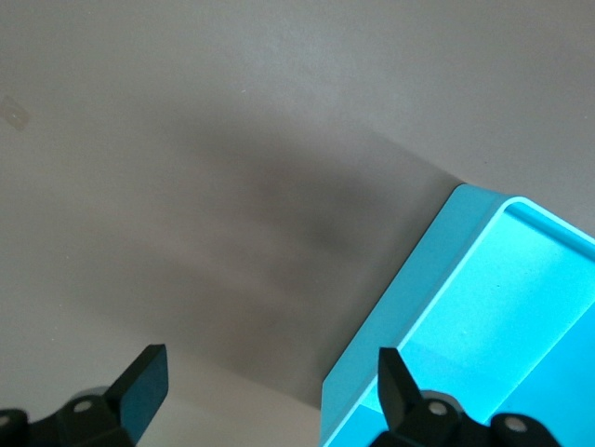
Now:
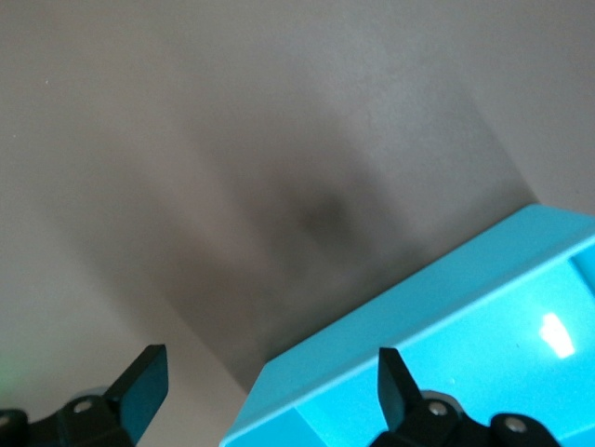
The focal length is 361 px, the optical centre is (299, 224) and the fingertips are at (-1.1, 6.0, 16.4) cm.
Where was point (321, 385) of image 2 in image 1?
[371, 380]
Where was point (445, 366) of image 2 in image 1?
[454, 323]
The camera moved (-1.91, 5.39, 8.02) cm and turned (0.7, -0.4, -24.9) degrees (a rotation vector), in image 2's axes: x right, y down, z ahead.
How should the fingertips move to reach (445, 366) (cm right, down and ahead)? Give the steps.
Match in image 1: (454, 323)
Lens distortion: small
With the camera's turn undone = (454, 323) rotated by (-0.7, 0.4, 24.9) degrees = (400, 385)
Parallax in x = 400 − 445 = -45 px
Pixels from centre = 400 − 299 = 101 px
Depth = (focal length × move right − pixels from centre × move ahead) / parallax = (361 × (-1.91) − 101 × 8.02) / (-45) = (-689.51 − 810.02) / (-45) = -1499.53 / (-45) = 33.3 cm
Right of the camera ≈ 13.6 cm
Down from the camera ≈ 13.2 cm
From the fingertips = (right, down, depth) − fingertips = (13.6, 13.2, 33.3) − (-1.1, 6.0, 16.4) = (14.7, 7.2, 16.9) cm
Would the fingertips close on that exact spot? no
